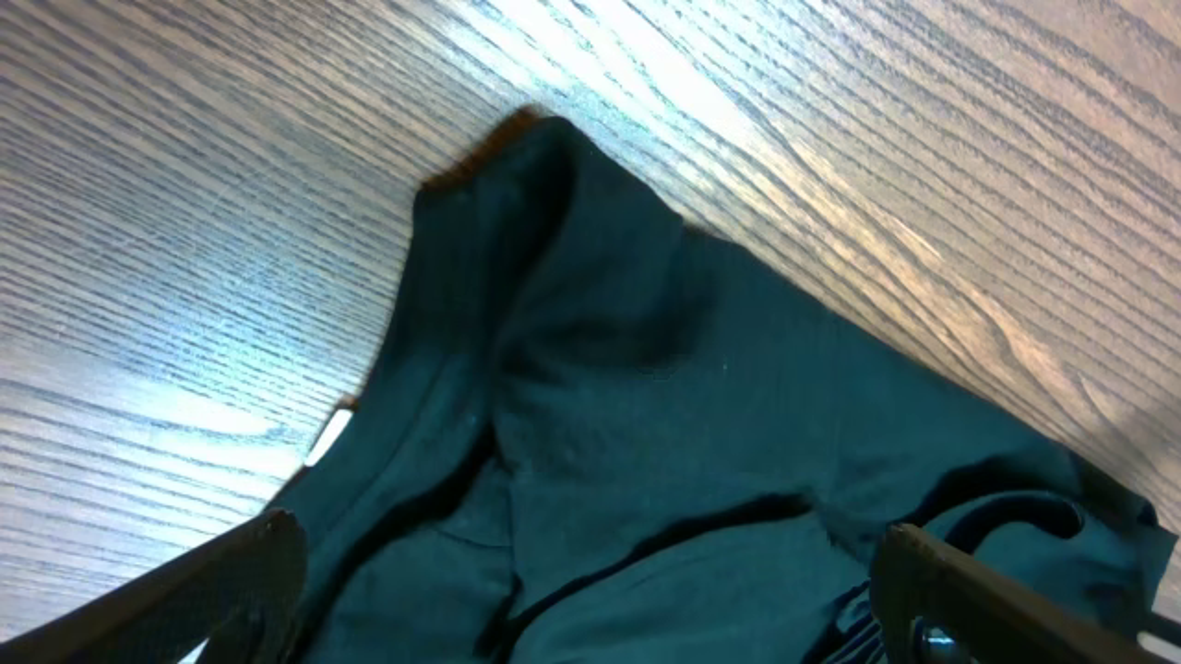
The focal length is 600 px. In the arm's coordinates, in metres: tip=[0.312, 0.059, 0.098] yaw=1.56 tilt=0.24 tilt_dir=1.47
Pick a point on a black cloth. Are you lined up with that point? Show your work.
Black cloth: pixel (617, 478)
Spot straight below the gripper: (510, 286)
Gap right in the picture ≈ 0.035 m
Gap up in the picture ≈ -0.080 m
Picture right, in the arm's axes = (cos(yaw), sin(yaw)) = (cos(1.56), sin(1.56)) = (0.011, 1.000)
Picture up, in the arm's axes = (-sin(yaw), cos(yaw)) = (-1.000, 0.011)
Move = gap right × picture right + gap up × picture up = 0.035 × (0.011, 1.000) + (-0.080) × (-1.000, 0.011) = (0.080, 0.034) m
New position = tip + move = (0.312, 0.059) + (0.080, 0.034) = (0.392, 0.093) m
Length of the move = √(0.080² + 0.034²) = 0.087 m
Lined up (within 0.02 m)? 0.087 ≥ 0.02, so no
